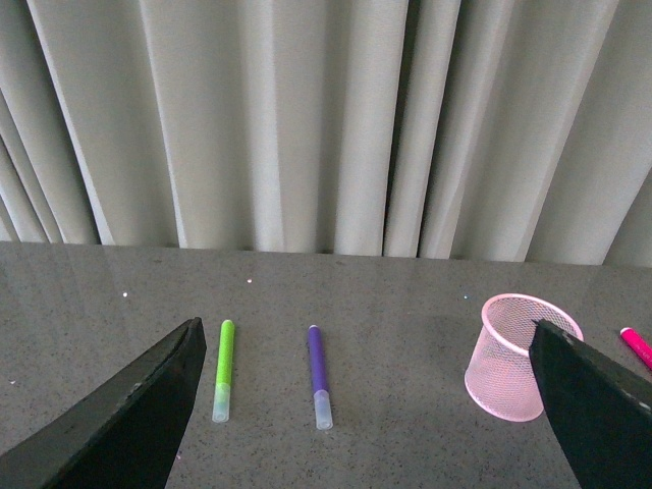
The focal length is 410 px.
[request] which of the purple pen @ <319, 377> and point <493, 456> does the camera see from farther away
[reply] the purple pen @ <319, 377>
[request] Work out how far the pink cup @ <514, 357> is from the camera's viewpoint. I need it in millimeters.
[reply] 363 millimeters
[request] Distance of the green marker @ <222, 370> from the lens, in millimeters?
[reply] 429 millimeters
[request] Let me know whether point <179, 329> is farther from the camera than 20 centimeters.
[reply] no
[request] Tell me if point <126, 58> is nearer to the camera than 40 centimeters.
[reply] no
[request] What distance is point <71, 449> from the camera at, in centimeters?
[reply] 5.9 centimeters
